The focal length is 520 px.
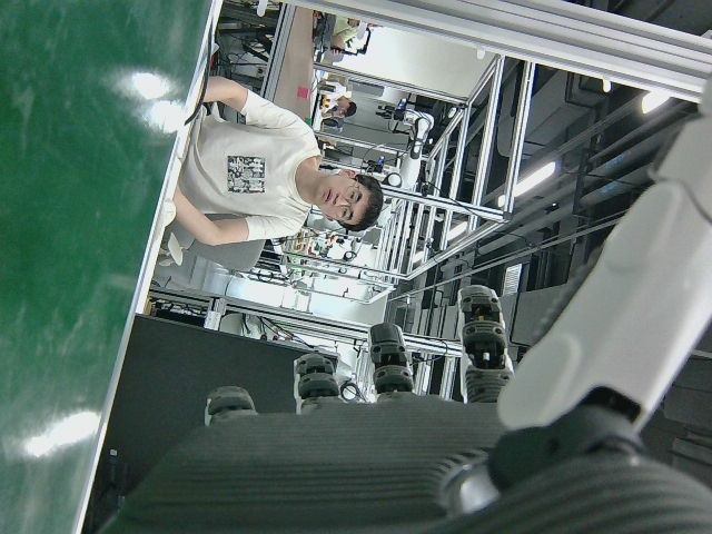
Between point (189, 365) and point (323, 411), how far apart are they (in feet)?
1.660

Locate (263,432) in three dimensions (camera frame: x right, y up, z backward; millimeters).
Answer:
(-23, -39, -126)

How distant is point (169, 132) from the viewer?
0.265 m

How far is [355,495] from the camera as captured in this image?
0.093m

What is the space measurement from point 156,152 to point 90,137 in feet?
0.215

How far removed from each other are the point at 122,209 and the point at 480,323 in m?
0.170

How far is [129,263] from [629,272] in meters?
0.224

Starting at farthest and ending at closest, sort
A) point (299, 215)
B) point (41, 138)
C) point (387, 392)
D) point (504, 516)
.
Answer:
point (299, 215), point (387, 392), point (41, 138), point (504, 516)

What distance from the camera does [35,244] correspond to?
6.61 inches

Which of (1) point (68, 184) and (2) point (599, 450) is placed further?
(1) point (68, 184)

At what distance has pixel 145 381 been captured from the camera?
611 millimetres

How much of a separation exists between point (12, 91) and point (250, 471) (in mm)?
120

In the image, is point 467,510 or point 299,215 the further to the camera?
point 299,215

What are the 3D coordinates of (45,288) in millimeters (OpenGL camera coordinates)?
(-109, -6, -180)

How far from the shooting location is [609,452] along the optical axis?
8.2 cm

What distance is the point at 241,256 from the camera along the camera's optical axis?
198.3 cm

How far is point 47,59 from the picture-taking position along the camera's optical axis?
15.1 centimetres

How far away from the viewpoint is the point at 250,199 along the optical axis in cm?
174.5

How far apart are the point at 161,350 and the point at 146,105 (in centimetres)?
43.2

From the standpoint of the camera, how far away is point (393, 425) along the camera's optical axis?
12.2 centimetres

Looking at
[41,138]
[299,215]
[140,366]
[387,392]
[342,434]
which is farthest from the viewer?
[299,215]

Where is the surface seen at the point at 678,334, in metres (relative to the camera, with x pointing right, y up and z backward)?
(0.055, -0.011, -0.088)

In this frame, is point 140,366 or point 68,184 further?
point 140,366
